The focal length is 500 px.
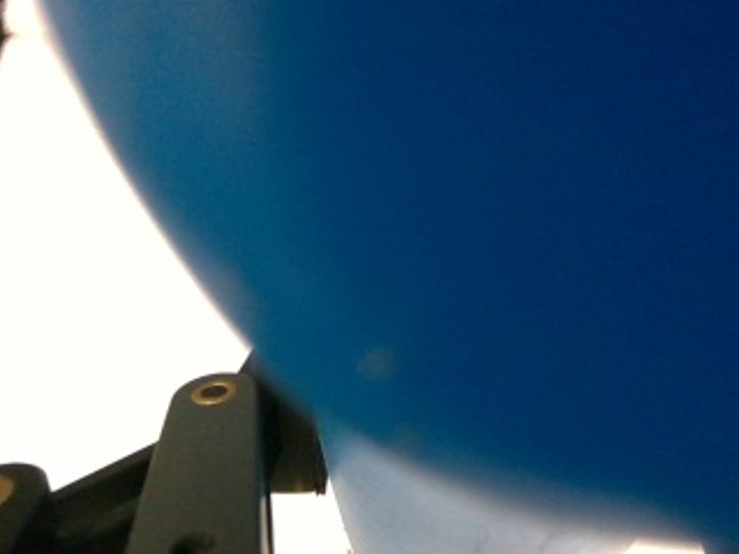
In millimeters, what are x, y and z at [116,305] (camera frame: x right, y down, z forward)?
(-110, 13, 230)

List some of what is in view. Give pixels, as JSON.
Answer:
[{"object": "blue bottle", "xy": [571, 231]}]

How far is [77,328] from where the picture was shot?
8.78 inches

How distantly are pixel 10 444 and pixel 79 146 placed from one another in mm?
170

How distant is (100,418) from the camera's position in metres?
0.199

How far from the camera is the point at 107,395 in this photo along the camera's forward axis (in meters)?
0.204

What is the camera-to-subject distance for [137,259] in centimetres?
24.4

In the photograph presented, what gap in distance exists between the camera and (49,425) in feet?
0.651

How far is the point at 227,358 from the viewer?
21.2cm

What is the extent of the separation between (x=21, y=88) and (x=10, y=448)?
240mm

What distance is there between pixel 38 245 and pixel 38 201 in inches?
1.22

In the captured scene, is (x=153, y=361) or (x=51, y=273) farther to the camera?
(x=51, y=273)

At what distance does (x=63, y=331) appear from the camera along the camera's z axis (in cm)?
22.3

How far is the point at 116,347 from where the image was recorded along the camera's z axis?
21.7cm

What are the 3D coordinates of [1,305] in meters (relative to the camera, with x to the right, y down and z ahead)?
(-0.160, 0.013, 0.232)

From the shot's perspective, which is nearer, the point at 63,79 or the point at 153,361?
the point at 153,361

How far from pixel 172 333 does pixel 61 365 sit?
43mm

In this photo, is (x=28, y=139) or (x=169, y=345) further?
(x=28, y=139)
